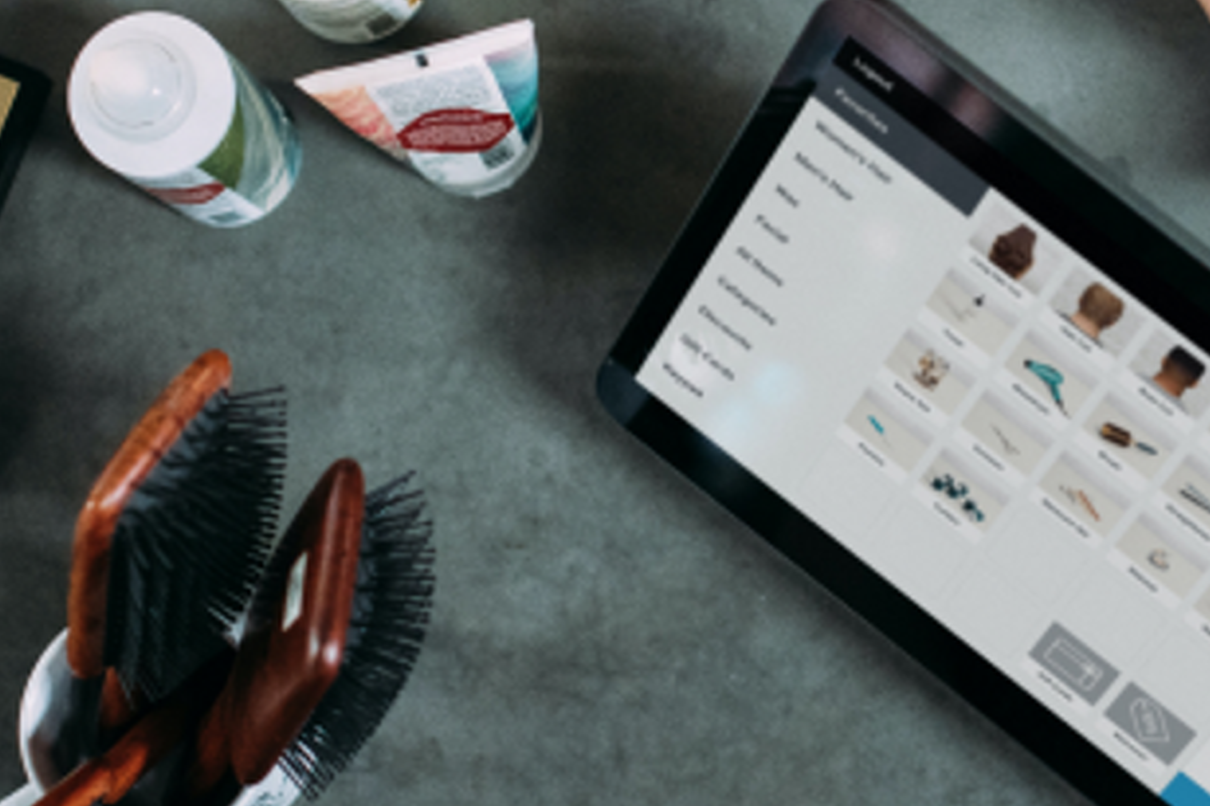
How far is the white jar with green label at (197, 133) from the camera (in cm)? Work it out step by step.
Endpoints: (82, 48), (292, 188)
Actual size ~ 11.6 cm
Size in the image = sqrt((292 - 82)**2 + (188 - 48)**2) = 252 px
Focal length ~ 1600 px
Depth = focal length * actual size / size in the image = 1600 * 11.6 / 252 = 73.7 cm
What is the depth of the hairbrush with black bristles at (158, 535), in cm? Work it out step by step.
Endpoints: (228, 370), (61, 756)
Actual size ~ 19.1 cm
Size in the image = sqrt((228 - 61)**2 + (756 - 370)**2) = 421 px
Depth = focal length * actual size / size in the image = 1600 * 19.1 / 421 = 72.6 cm
